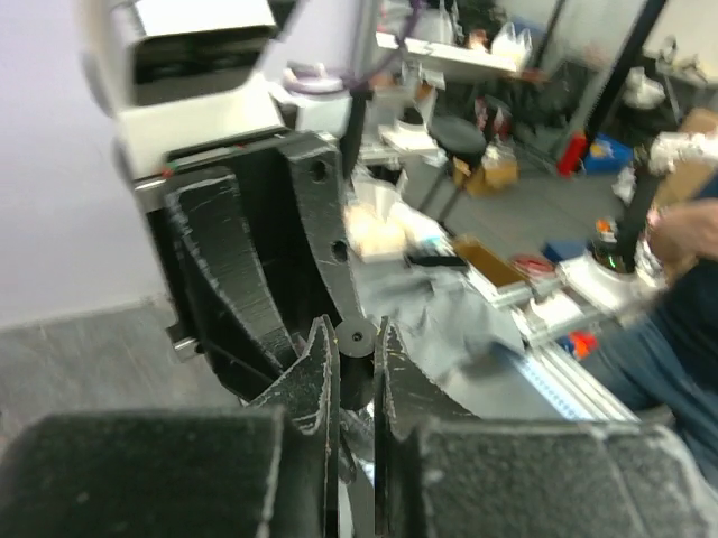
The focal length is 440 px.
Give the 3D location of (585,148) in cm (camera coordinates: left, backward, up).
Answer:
(-187.4, -372.2, 104.3)

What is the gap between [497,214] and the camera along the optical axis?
3.046 metres

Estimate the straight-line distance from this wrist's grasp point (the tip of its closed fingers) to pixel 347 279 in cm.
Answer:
3.3

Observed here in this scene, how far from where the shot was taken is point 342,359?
4.12 inches

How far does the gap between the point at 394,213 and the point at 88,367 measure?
66.1 centimetres

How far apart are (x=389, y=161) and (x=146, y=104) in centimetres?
136.1

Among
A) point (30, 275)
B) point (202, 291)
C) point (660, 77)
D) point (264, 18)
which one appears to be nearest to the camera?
point (264, 18)

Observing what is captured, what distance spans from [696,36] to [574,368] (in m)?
3.847

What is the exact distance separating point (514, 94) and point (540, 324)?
341.3 centimetres

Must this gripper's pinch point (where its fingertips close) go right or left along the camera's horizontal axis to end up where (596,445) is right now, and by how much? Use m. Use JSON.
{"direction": "right", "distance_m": 0.019}

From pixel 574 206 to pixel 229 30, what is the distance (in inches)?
146.07

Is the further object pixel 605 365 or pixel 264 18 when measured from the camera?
pixel 605 365

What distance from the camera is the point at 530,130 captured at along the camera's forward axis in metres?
3.934

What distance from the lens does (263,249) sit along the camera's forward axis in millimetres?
180

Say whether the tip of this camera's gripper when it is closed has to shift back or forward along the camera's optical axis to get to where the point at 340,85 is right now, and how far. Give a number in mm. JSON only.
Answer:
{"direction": "forward", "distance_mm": 329}

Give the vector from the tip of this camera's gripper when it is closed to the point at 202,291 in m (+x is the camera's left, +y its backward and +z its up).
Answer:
(0.055, -0.003, 0.011)

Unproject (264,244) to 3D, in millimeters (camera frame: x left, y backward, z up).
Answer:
(41, -179, 11)

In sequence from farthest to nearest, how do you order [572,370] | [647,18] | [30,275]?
1. [647,18]
2. [572,370]
3. [30,275]

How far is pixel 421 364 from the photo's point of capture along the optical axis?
0.714 meters

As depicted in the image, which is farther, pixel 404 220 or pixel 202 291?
pixel 404 220

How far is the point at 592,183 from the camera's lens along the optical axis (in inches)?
153.76

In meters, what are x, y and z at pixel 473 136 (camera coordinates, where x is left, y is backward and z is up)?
(-0.506, -2.045, 0.628)

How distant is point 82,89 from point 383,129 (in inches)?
40.58

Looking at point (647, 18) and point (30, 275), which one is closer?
point (30, 275)

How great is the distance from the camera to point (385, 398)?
0.083 m

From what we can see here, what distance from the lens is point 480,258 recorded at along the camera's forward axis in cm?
167.9

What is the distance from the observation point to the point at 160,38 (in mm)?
111
